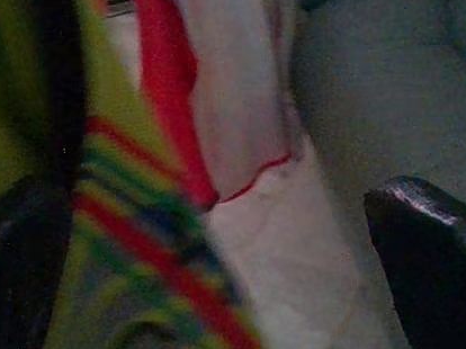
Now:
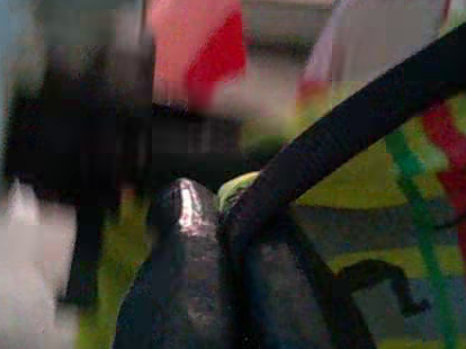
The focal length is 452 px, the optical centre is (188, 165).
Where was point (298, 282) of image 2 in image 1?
on the gripper
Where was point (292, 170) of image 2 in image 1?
moved
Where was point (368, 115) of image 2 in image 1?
moved
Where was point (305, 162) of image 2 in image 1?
moved
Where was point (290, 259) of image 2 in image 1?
on the gripper
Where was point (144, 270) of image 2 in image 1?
on the gripper
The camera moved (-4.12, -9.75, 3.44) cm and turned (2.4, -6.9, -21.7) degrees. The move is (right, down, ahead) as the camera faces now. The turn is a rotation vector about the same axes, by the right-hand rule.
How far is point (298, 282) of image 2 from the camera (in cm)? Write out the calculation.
Same point in image 1: it moves with the camera, so can't triangulate
Depth ≈ 6.1 cm
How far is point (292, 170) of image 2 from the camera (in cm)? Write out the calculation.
Same point in image 1: it moved, so can't triangulate
Depth ≈ 6.3 cm
